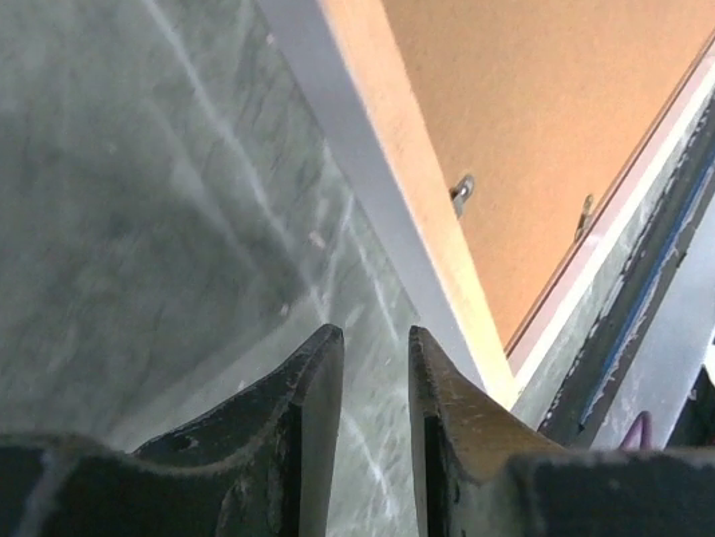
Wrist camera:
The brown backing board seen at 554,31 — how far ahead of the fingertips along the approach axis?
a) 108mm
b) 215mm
a) 108mm

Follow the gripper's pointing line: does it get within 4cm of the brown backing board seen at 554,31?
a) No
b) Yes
a) No

